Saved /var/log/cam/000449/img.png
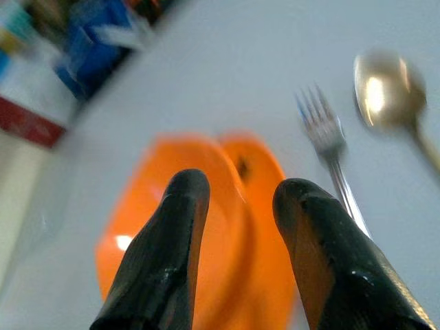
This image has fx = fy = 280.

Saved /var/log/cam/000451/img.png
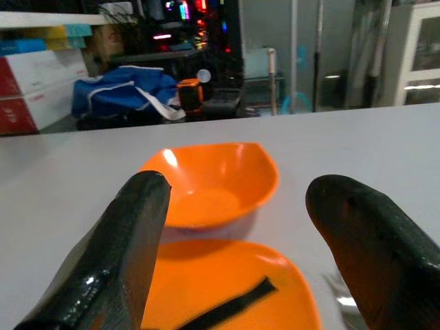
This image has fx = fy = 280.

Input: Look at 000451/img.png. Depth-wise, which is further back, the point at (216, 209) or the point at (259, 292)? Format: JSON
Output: {"result": "point at (216, 209)"}
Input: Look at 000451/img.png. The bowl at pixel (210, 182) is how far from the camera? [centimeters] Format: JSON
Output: {"result_cm": 42.3}
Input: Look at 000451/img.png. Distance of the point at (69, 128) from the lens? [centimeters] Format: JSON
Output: {"result_cm": 78.8}
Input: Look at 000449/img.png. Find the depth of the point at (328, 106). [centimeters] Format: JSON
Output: {"result_cm": 24.2}
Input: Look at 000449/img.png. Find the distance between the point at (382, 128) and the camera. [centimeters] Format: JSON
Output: {"result_cm": 20.8}
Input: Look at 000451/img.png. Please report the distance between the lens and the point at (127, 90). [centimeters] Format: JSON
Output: {"result_cm": 82.2}
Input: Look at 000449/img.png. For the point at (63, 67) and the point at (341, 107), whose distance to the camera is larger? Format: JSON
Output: {"result": "point at (63, 67)"}
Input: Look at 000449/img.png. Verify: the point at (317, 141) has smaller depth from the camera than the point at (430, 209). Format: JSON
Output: {"result": false}
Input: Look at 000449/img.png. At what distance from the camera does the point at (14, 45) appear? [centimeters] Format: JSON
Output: {"result_cm": 90.5}
